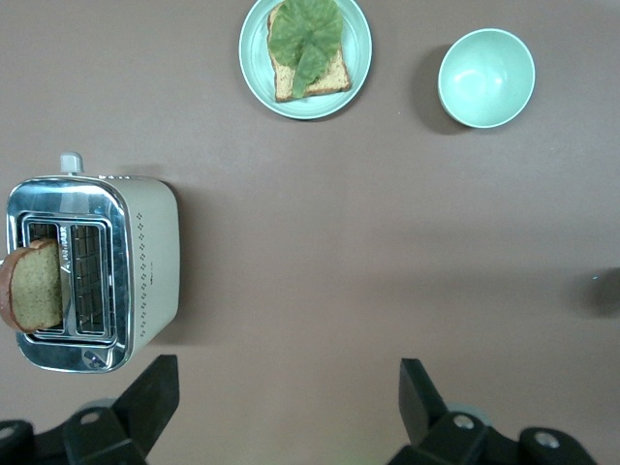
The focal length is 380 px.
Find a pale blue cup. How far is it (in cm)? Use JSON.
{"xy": [487, 75], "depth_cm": 56.0}
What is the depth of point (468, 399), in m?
0.656
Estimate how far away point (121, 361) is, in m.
0.477
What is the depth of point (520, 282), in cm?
62.3
